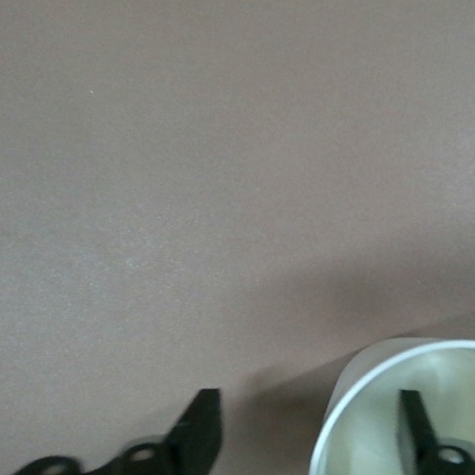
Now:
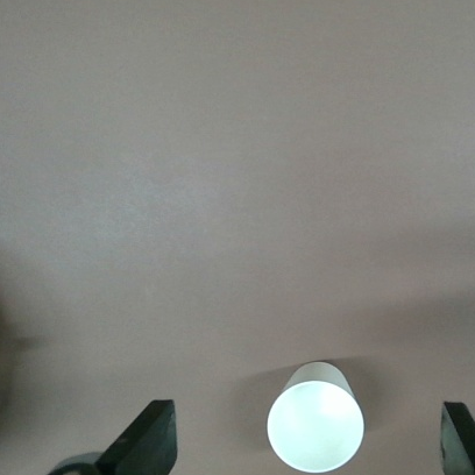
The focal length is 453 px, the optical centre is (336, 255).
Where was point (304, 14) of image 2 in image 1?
out of view
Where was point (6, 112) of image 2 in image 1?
out of view
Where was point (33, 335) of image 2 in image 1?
out of view
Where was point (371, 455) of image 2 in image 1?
out of view
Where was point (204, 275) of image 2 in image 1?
[105, 190]
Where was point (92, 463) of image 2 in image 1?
on the gripper
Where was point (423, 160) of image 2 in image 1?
out of view
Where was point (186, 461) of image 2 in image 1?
out of view
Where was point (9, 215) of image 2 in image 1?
out of view
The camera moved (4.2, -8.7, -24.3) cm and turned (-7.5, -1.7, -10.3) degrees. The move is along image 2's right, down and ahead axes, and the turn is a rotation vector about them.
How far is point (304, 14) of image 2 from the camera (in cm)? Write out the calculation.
Match in image 1: out of view, so can't triangulate
Depth by eye ≈ 41.6 cm
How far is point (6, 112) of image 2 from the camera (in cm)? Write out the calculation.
Match in image 1: out of view, so can't triangulate
Depth by eye ≈ 40.8 cm
